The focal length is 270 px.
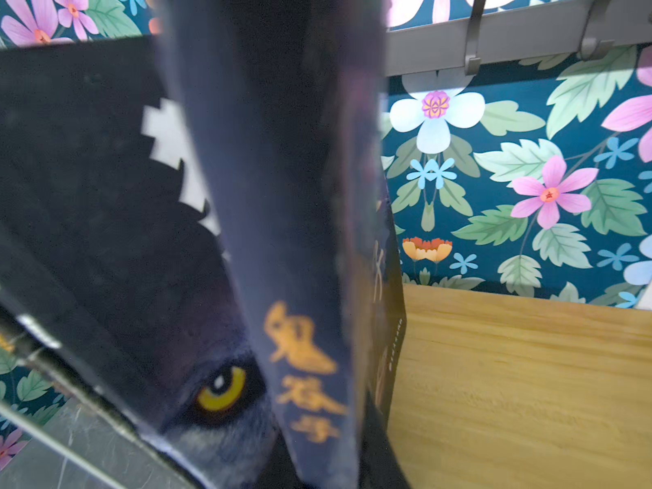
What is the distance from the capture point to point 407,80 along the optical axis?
0.267m

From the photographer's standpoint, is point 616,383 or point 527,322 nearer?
point 616,383

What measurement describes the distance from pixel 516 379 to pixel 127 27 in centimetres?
50.4

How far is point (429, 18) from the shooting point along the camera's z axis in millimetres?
233

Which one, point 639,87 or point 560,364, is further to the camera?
point 639,87

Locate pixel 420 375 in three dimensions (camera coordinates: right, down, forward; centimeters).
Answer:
(6.9, 8.9, 20.1)

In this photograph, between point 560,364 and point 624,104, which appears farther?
point 624,104

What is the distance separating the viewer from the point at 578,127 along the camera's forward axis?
9.74 inches

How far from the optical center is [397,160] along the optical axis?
0.315 m

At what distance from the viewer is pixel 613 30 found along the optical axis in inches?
7.01

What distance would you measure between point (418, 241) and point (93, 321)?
344mm

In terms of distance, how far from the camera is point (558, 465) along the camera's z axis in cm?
15.1

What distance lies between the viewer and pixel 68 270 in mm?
73

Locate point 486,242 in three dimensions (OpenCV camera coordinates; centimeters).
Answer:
(19.7, -0.3, 33.6)

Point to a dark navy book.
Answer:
(287, 212)

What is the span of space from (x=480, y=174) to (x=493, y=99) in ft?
0.233

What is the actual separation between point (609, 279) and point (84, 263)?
0.459m

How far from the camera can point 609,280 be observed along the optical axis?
0.314 m
